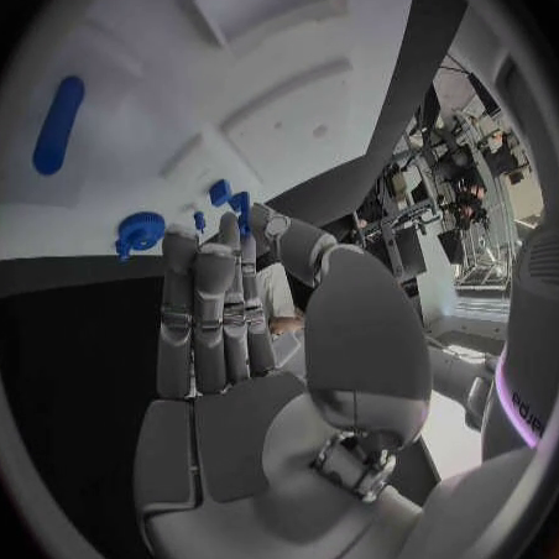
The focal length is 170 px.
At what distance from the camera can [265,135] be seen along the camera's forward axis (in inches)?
4.99

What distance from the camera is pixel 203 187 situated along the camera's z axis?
0.163 m

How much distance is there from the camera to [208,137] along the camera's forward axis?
0.357ft

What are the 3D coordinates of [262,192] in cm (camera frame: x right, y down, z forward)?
(-2.4, -10.3, 22.9)

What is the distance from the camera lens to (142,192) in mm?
119

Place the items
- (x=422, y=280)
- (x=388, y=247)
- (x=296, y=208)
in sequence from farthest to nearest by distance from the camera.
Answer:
(x=422, y=280) > (x=388, y=247) > (x=296, y=208)

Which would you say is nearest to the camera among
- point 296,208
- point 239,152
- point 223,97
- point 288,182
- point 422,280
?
point 223,97

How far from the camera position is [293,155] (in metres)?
0.170

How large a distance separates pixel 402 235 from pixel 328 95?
134.1cm

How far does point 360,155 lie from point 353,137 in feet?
0.194

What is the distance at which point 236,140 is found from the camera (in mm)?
121

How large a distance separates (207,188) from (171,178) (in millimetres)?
46

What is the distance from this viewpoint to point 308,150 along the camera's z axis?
16.8cm

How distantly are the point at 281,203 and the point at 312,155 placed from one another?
12.1 centimetres

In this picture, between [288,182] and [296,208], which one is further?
[296,208]

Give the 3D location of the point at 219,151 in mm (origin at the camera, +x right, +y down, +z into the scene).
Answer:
(-55, -93, 128)

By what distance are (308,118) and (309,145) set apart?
0.041 metres

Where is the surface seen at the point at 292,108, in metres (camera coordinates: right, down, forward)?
(0.010, -0.110, 0.106)

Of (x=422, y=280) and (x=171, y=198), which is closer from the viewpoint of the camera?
(x=171, y=198)

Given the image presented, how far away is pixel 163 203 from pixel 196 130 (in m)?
0.088

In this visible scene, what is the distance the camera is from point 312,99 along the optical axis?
0.101m

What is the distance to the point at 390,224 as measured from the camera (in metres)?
1.033

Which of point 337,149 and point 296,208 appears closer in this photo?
point 337,149
